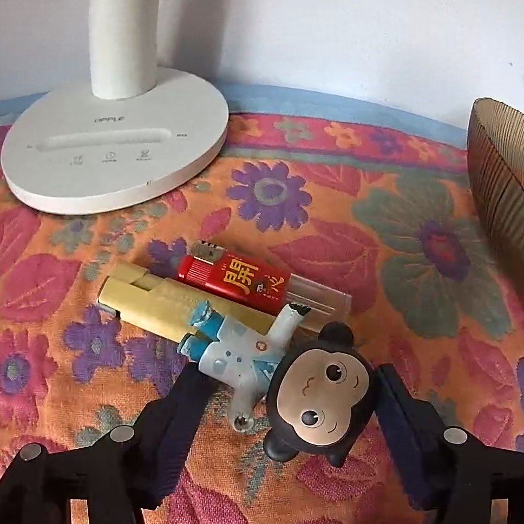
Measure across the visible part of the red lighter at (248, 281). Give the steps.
Actual span ≈ 7.5 cm
Edges: (183, 257), (346, 318)
Span in pixels = √((346 - 183)² + (318 - 257)²) = 174 px
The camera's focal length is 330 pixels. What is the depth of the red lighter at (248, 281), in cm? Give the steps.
Distance from the camera = focal length × actual span / span in pixels = 330 × 7.5 / 174 = 14.2 cm
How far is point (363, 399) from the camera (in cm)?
9.8
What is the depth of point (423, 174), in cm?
23.4
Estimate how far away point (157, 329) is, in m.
0.121
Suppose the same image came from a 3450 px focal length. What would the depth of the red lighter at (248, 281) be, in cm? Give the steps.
Distance from the camera = focal length × actual span / span in pixels = 3450 × 7.5 / 174 = 148.7 cm
